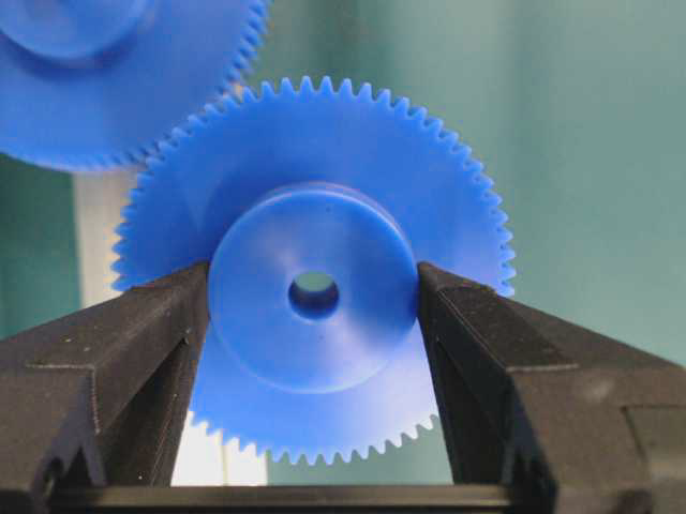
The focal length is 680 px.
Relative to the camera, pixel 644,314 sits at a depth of 25.2 cm.
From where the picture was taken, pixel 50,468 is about 7.9 cm away.
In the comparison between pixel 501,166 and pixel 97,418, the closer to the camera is pixel 97,418.
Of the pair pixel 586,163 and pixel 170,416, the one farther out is pixel 586,163.
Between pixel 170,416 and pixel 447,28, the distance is 20.3 cm.
